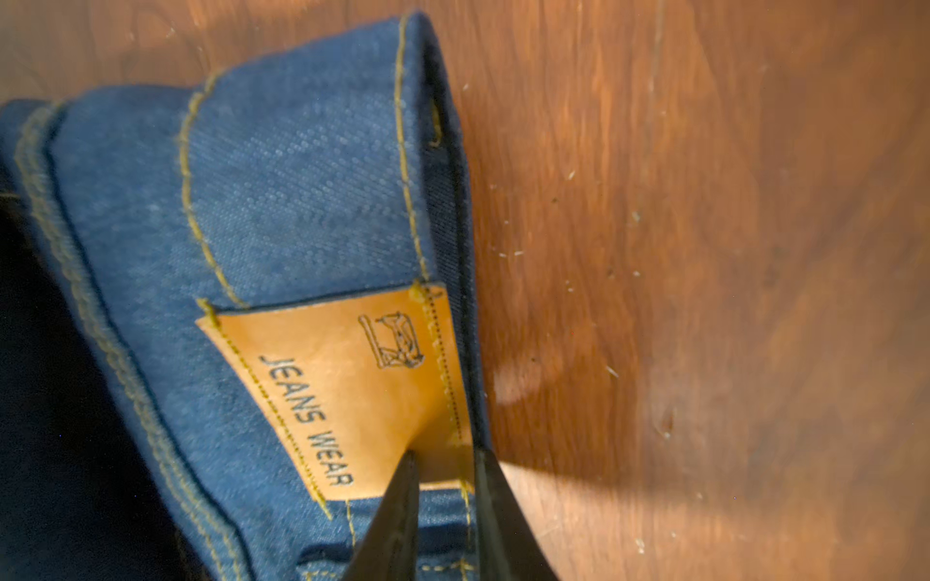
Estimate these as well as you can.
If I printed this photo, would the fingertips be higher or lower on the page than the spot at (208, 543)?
higher
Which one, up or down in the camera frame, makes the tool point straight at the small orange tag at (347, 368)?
up
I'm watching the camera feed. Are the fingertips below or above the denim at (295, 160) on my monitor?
below
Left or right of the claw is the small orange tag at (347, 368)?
left
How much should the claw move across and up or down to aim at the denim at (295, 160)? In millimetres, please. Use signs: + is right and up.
(-29, +79)
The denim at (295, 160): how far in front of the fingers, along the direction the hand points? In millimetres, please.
6
